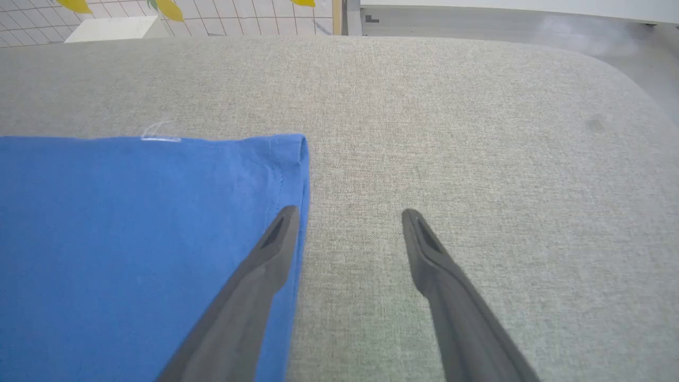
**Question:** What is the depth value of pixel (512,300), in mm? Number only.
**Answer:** 119

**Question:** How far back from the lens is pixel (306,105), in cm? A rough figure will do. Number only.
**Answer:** 18

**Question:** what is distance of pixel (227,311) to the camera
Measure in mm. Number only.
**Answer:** 63

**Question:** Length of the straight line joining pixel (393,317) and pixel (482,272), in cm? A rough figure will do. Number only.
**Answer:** 5

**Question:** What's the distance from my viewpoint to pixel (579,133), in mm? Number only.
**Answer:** 176

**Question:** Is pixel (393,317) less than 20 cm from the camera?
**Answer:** yes

